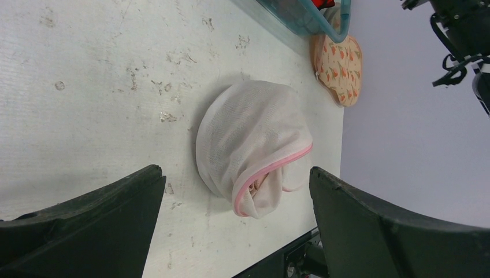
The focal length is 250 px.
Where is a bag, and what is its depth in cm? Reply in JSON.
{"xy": [254, 141], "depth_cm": 25.1}
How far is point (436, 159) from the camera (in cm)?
66.9
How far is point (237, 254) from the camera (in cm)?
38.2
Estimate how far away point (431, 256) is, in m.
0.05
